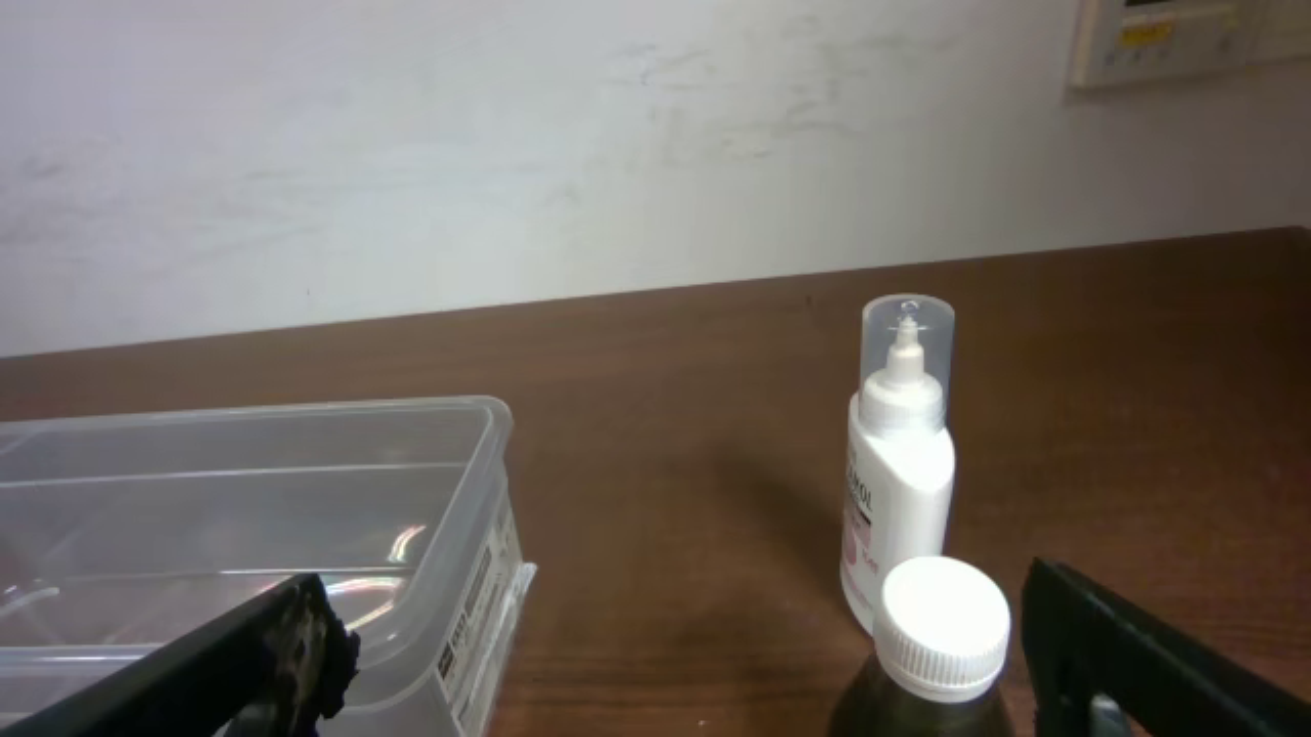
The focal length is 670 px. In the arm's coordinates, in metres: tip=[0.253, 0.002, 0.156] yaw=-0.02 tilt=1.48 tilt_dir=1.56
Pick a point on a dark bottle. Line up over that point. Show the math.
Dark bottle: pixel (922, 692)
Where the gripper would land: below the image
Gap right in the image: about 0.056 m
Gap up in the image: about 0.031 m
Image right, in the arm's axes = (cos(yaw), sin(yaw)) = (cos(-0.02), sin(-0.02)) = (1.000, -0.020)
Image up, in the arm's axes = (-sin(yaw), cos(yaw)) = (0.020, 1.000)
Move = gap right * image right + gap up * image up = 0.056 * (1.000, -0.020) + 0.031 * (0.020, 1.000) = (0.057, 0.030) m
Goal = tip + move = (0.253, 0.002) + (0.057, 0.030) = (0.310, 0.032) m
Distance to move = sqrt(0.057^2 + 0.030^2) = 0.064 m
Lined up already (within 0.02 m)? 0.064 >= 0.02, so no
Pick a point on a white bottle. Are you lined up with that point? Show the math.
White bottle: pixel (898, 441)
Where the gripper would land: below the image
Gap right in the image: about 0.079 m
Gap up in the image: about 0.121 m
Image right, in the arm's axes = (cos(yaw), sin(yaw)) = (cos(-0.02), sin(-0.02)) = (1.000, -0.020)
Image up, in the arm's axes = (-sin(yaw), cos(yaw)) = (0.020, 1.000)
Move = gap right * image right + gap up * image up = 0.079 * (1.000, -0.020) + 0.121 * (0.020, 1.000) = (0.081, 0.119) m
Goal = tip + move = (0.253, 0.002) + (0.081, 0.119) = (0.334, 0.121) m
Distance to move = sqrt(0.081^2 + 0.119^2) = 0.144 m
Lined up (within 0.02 m)? 0.144 >= 0.02, so no
